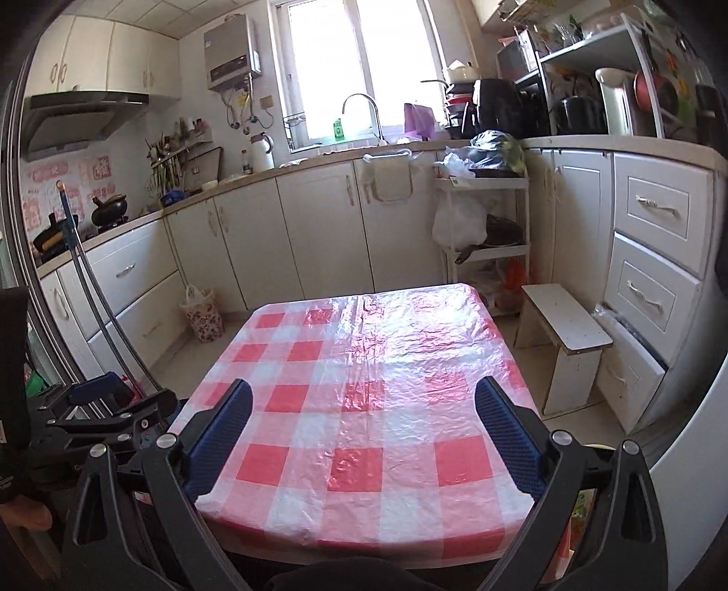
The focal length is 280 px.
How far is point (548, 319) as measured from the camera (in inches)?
26.58

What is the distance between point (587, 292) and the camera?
0.69 metres

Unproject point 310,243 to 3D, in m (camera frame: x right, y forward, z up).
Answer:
(-0.254, 1.300, 0.294)

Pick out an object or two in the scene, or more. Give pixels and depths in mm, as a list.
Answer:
- white shelf cart [499, 252]: 1000 mm
- small white stool [564, 337]: 594 mm

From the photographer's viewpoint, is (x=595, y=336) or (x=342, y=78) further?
(x=342, y=78)

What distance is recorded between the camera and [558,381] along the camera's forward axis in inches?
24.45

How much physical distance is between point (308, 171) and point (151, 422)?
122.4 centimetres

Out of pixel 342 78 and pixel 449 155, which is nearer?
pixel 449 155

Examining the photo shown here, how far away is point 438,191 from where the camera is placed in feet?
3.34

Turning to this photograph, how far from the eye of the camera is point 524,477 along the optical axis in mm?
65

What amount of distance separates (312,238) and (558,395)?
118.6 centimetres

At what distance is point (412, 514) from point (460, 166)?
3.219 feet

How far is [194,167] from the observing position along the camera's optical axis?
148.8cm

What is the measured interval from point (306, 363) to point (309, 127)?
1.71 m

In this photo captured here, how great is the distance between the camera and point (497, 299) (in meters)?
1.11

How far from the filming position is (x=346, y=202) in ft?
3.92

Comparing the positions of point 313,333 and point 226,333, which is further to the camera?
point 226,333

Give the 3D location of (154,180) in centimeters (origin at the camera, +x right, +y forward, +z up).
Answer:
(-148.9, 143.6, 88.7)
